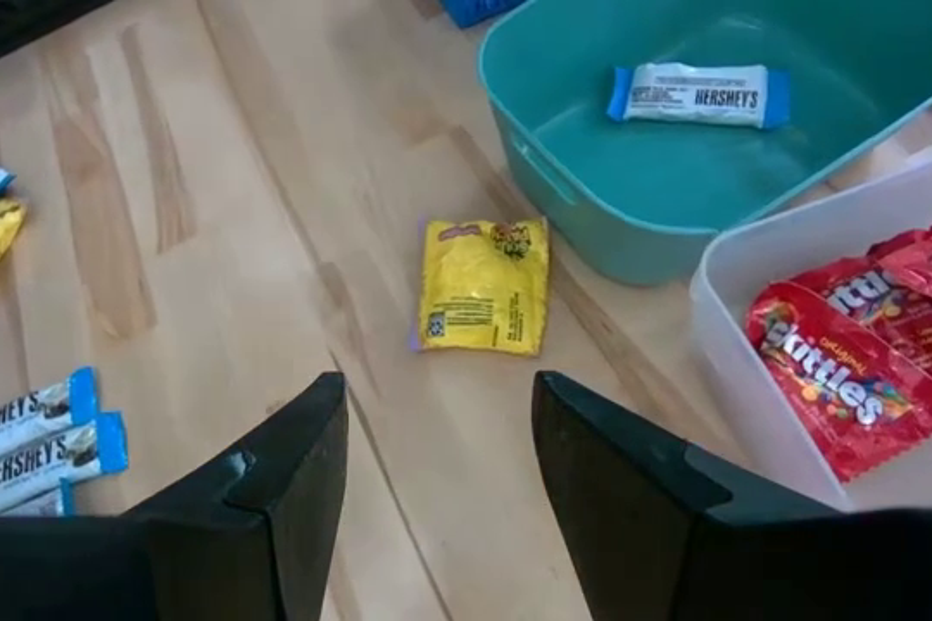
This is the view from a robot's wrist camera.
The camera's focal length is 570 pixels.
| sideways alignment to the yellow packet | Right: 3.3cm |
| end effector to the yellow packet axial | 17.1cm |
